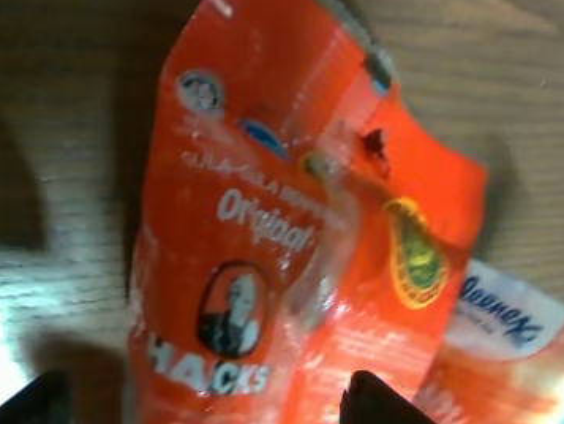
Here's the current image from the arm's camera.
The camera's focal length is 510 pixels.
Compute the depth of the pouch at column 537, row 352 in camera coordinates. A rough figure will do.
=> 13 centimeters
Along the viewing direction, how far away is the packet at column 264, row 249? A rough figure will do.
=> 9 centimeters
Based on this photo, what's the distance between point column 217, row 415 and the pouch at column 537, row 352? A rough figure will do.
=> 8 centimeters
Would point column 106, row 86 be more than 4 centimeters from the camera in this shot? Reply YES or NO.
=> YES
How much distance separates the camera from point column 419, row 344? A rough figure will do.
=> 13 centimeters
